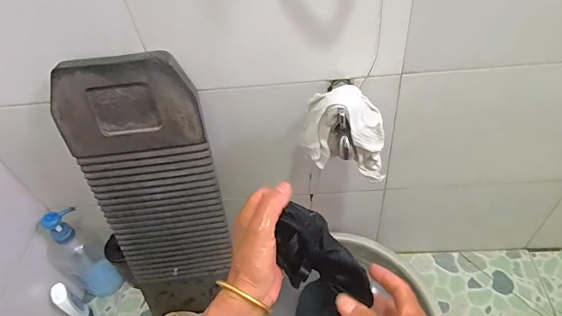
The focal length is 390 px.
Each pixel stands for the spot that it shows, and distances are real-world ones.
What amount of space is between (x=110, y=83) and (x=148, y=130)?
0.08 meters

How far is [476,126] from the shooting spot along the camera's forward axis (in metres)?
0.60

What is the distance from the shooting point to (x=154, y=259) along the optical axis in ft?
2.31

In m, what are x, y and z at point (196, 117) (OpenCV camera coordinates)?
(-0.117, -0.055, 0.539)

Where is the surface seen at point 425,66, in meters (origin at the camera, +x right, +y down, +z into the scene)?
(0.193, -0.122, 0.518)

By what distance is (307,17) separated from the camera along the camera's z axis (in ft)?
1.57

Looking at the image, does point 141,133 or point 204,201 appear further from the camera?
point 204,201

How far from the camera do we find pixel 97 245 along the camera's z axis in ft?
2.69

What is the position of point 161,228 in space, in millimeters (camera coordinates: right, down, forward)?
(-205, 121, 664)

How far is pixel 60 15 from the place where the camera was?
708mm

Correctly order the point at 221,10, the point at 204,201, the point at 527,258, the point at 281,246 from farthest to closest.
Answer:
the point at 527,258 > the point at 204,201 > the point at 221,10 > the point at 281,246

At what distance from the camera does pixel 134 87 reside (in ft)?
1.66

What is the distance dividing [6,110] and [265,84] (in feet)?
1.35

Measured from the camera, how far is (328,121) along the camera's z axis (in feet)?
1.44

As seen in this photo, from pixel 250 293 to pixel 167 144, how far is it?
0.960ft

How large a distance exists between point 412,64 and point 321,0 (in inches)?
5.93

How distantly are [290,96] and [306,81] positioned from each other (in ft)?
0.11

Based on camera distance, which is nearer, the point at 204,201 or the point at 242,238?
the point at 242,238

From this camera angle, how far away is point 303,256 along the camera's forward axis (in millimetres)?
385

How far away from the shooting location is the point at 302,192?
715 mm

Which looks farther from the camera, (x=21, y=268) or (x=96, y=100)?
(x=21, y=268)

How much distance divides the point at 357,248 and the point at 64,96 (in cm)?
56.3

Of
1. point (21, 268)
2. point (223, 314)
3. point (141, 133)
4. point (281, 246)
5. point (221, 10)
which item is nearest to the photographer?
point (223, 314)
